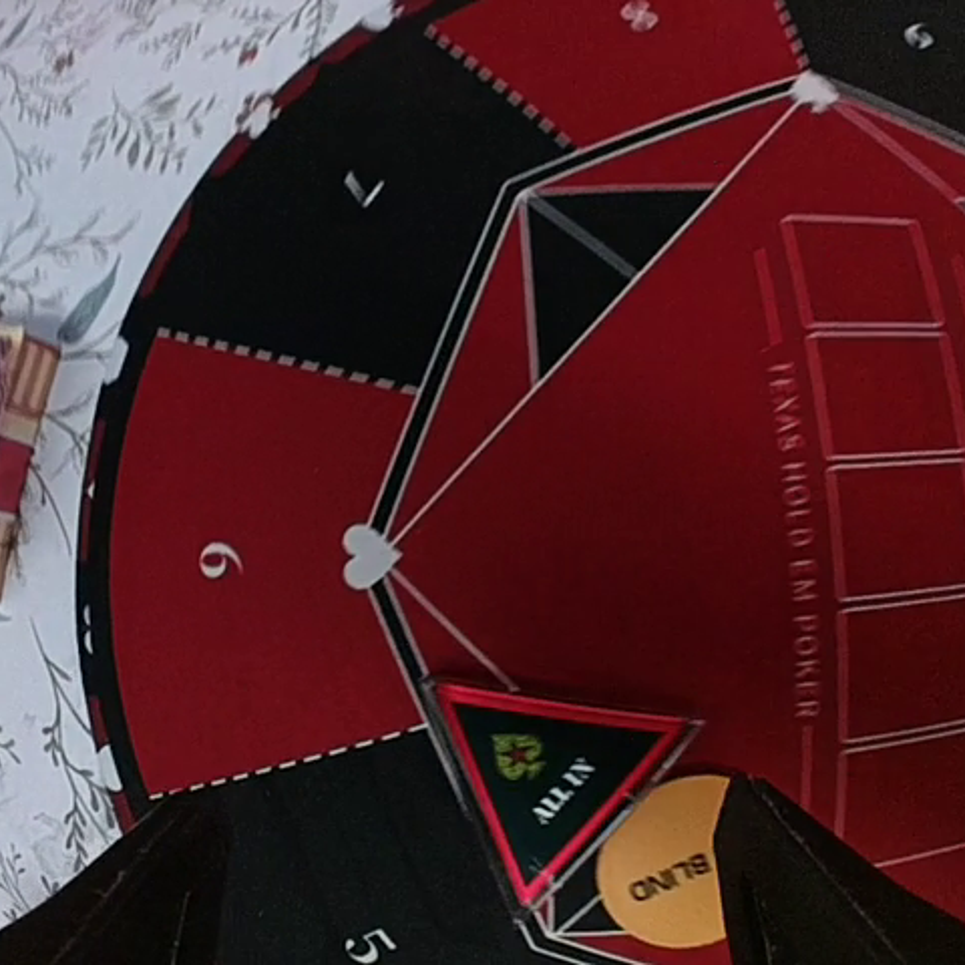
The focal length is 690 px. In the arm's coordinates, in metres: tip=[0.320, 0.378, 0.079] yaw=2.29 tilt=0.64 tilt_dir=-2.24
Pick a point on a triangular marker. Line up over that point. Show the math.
Triangular marker: pixel (551, 768)
Where the gripper would land: (506, 741)
Error right in the image ≈ 0.011 m
Error up in the image ≈ -0.007 m
Image right, in the arm's axes = (cos(yaw), sin(yaw)) = (cos(2.29), sin(2.29)) = (-0.659, 0.752)
Image up, in the arm's axes = (-sin(yaw), cos(yaw)) = (-0.752, -0.659)
Move = error right × image right + error up × image up = 0.011 × (-0.659, 0.752) + (-0.007) × (-0.752, -0.659) = (-0.002, 0.013) m
New position = tip + move = (0.320, 0.378) + (-0.002, 0.013) = (0.318, 0.391) m
Distance to move = √((-0.002)² + 0.013²) = 0.013 m
Lined up before moving (within 0.02 m)? 0.013 < 0.02, so yes
